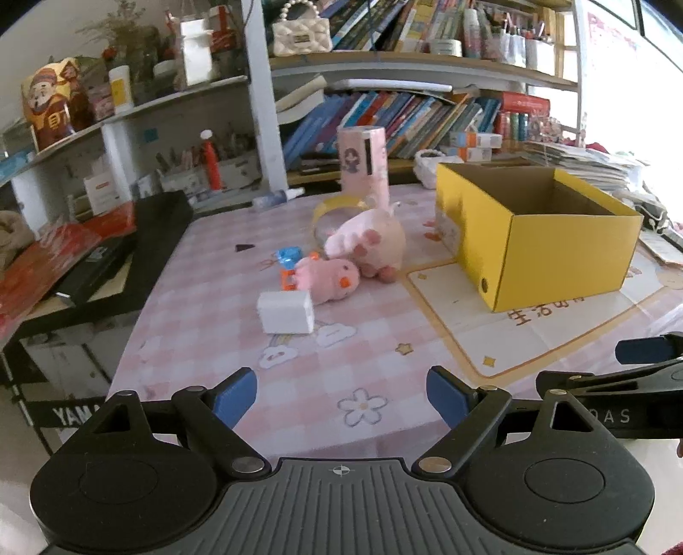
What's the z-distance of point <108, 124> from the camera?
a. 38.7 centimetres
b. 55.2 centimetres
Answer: b. 55.2 centimetres
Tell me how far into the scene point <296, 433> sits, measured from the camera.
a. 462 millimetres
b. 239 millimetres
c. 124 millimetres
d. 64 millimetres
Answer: b. 239 millimetres
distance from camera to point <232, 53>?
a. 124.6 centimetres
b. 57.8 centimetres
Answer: b. 57.8 centimetres
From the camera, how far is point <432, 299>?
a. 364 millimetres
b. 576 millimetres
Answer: a. 364 millimetres
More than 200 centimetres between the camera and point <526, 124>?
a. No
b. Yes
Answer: a. No
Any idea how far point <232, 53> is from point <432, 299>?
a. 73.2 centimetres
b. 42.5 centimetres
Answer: a. 73.2 centimetres
